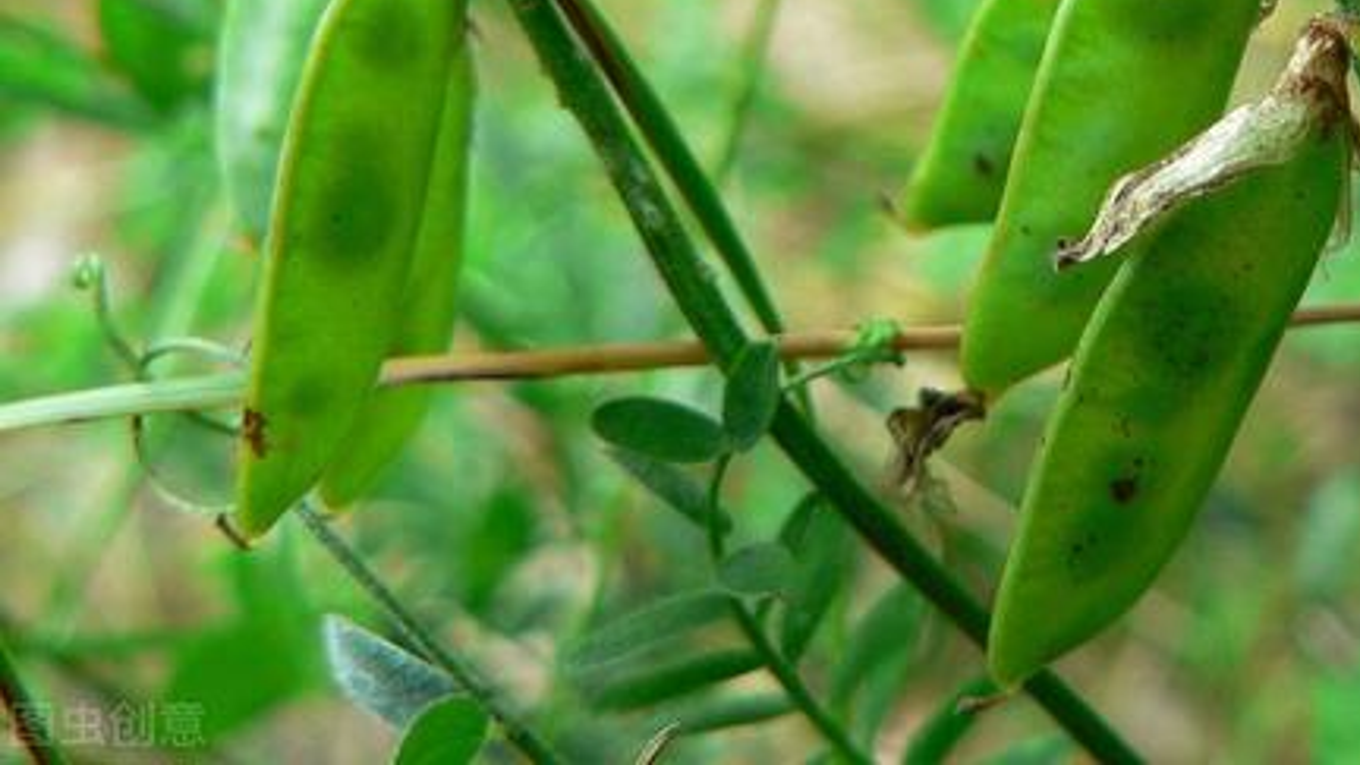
<question>Sanity check: how long is the pod with brown spots at (1172, 354) really?</question>
<answer>I make the pod with brown spots at (1172, 354) about 1.1 in.</answer>
